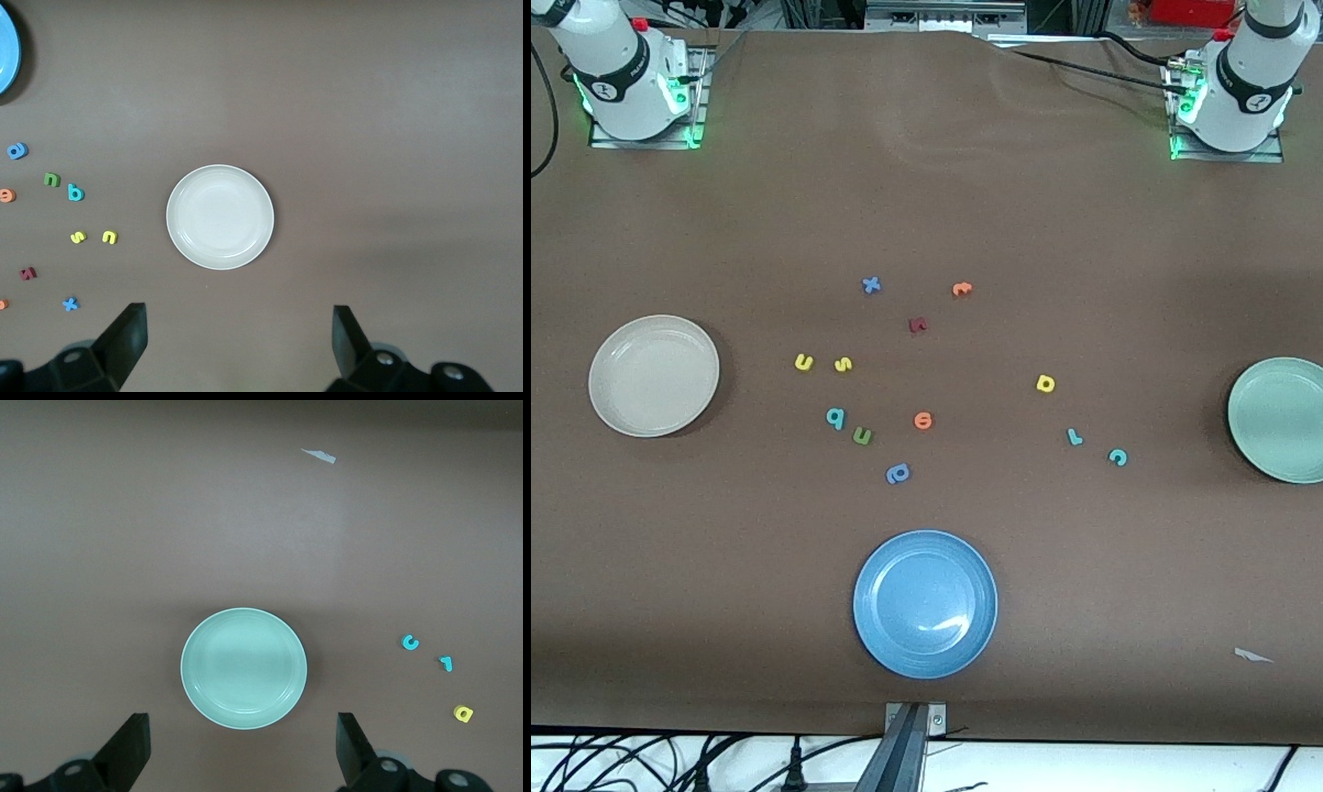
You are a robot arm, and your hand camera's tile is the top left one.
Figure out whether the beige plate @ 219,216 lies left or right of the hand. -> left
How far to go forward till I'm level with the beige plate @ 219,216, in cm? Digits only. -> 43.8
